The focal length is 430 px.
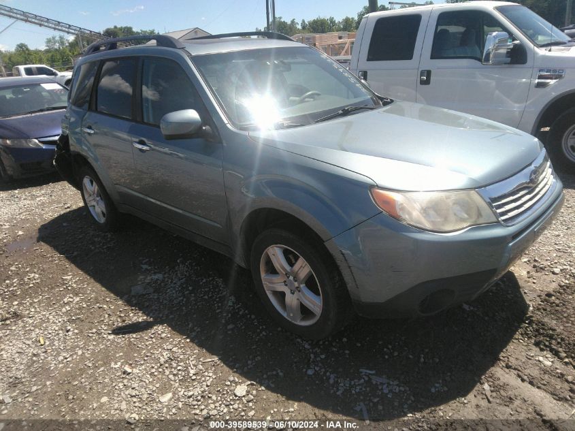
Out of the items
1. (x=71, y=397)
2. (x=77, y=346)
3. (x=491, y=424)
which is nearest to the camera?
(x=491, y=424)

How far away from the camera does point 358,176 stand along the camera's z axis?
7.19ft

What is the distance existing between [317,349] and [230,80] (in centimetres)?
196

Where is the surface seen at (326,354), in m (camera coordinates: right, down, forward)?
(0.24, 0.84, 2.59)

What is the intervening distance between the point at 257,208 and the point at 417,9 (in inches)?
185

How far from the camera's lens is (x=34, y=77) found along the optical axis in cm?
856

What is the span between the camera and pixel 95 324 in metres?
3.15

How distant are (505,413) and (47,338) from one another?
2955 mm

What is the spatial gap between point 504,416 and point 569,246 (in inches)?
81.9

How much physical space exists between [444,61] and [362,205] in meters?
4.37

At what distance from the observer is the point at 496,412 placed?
2.10 m

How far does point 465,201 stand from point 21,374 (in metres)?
2.86

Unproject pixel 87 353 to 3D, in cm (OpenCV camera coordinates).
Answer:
(-134, 92, 285)

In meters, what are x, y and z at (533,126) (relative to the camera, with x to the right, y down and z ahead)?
(3.00, -1.08, 5.19)

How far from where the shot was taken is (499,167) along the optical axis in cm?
233

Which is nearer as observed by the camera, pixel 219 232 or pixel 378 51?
pixel 219 232

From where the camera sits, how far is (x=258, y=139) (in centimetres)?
268

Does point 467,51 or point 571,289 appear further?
point 467,51

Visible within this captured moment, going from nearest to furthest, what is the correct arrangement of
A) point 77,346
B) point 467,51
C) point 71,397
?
point 71,397, point 77,346, point 467,51

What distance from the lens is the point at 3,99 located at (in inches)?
308

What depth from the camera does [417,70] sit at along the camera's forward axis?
19.2ft

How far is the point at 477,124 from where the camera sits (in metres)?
3.02

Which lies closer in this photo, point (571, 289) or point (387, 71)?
point (571, 289)
